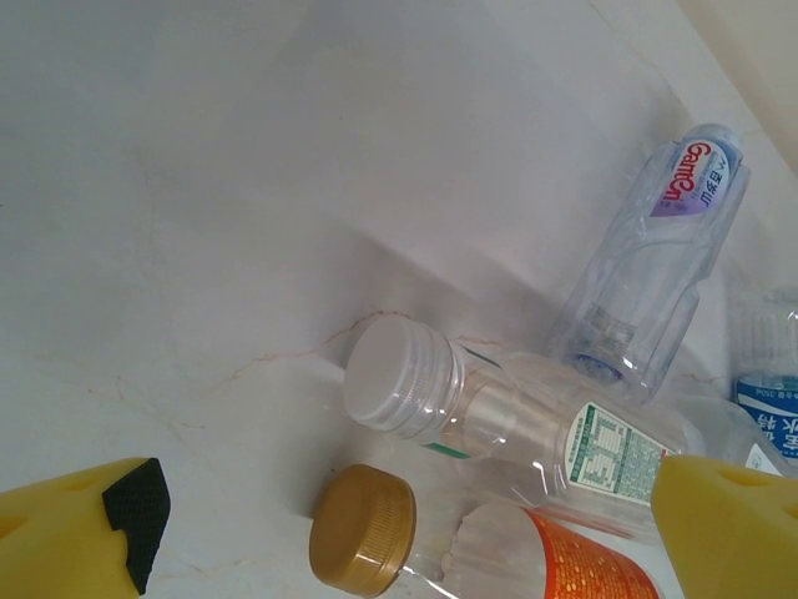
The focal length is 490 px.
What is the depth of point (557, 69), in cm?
26.4
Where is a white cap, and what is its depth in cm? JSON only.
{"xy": [403, 377], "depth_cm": 15.5}
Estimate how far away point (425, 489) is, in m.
0.21
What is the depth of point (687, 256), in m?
0.24
